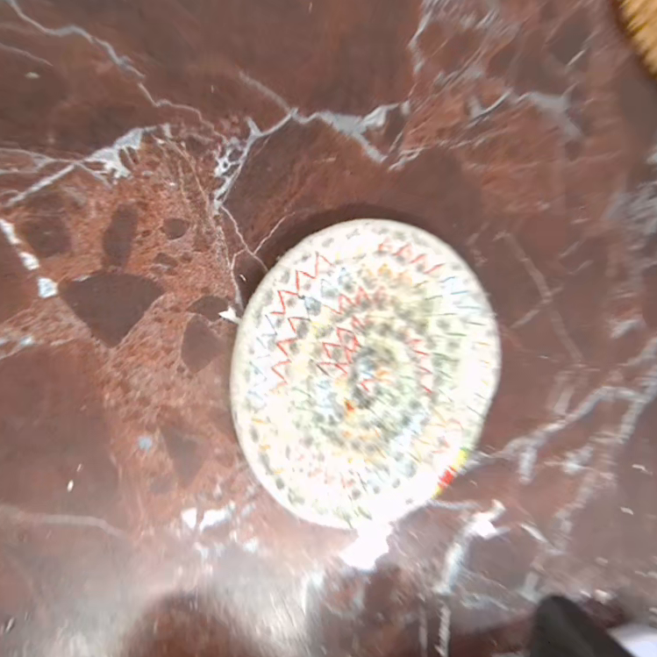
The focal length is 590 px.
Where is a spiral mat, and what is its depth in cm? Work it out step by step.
Location: (367, 372)
Opposite edges: (309, 521), (413, 226)
Apparent size = sqrt((413 - 309)^2 + (521 - 226)^2) = 313 px
Real size ≈ 10.7 cm
Distance = focal length * real size / apparent size = 590 * 10.7 / 313 = 20.2 cm
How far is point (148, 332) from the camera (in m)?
0.200
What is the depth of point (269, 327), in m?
0.205
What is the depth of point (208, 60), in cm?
20.1
